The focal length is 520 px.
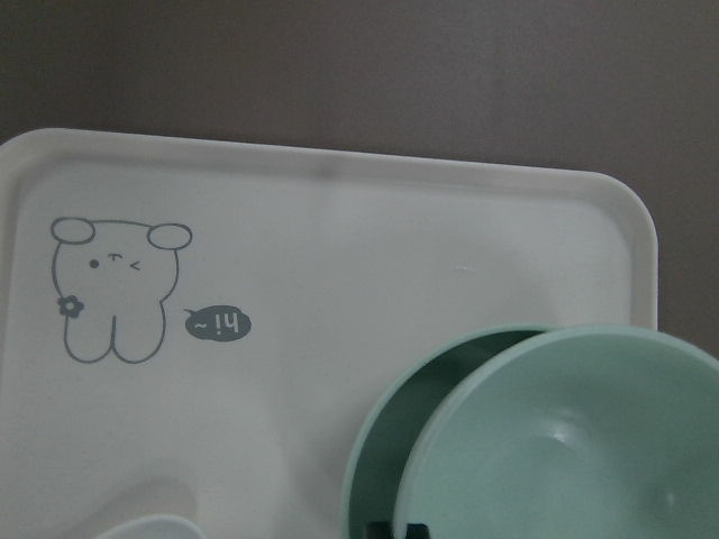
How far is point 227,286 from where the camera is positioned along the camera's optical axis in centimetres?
23.5

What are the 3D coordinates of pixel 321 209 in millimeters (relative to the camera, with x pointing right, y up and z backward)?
(-18, 29, -242)

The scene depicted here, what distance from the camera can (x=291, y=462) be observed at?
0.761 ft

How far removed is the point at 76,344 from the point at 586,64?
10.92 inches

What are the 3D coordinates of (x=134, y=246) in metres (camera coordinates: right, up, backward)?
(-0.100, 0.012, -0.231)

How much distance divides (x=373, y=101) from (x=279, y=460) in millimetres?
172

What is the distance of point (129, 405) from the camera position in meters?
0.226

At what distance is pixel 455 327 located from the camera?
0.246m

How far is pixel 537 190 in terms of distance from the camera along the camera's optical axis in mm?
255

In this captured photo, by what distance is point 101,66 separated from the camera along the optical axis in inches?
9.29

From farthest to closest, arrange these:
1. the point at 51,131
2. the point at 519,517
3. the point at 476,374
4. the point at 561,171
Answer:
the point at 561,171, the point at 51,131, the point at 519,517, the point at 476,374

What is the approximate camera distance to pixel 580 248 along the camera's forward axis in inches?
10.06

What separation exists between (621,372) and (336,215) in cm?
13.5

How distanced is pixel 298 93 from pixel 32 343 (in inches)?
6.35

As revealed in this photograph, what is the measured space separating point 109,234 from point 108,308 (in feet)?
0.107

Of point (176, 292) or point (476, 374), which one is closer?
point (476, 374)

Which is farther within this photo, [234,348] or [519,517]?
[234,348]

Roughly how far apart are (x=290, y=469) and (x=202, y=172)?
13.9 cm

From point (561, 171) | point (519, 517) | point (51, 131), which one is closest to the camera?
point (519, 517)

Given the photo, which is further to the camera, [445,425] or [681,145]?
[681,145]

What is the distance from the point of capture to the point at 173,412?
0.747ft

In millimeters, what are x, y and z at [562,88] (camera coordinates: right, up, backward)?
(102, 93, -263)

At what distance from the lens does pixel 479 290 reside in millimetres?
248
